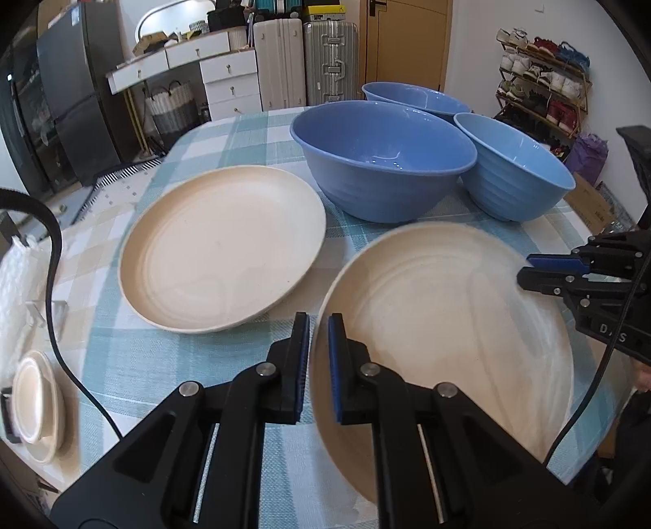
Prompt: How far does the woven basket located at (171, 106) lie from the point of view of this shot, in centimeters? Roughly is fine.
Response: 146

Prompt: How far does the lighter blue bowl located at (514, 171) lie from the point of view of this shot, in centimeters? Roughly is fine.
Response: 19

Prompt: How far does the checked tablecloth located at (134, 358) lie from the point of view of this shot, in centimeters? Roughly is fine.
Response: 17

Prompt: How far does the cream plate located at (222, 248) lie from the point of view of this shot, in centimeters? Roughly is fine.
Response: 24

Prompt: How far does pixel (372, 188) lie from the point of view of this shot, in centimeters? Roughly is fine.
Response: 19

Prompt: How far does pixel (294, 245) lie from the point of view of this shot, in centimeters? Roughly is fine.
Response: 24

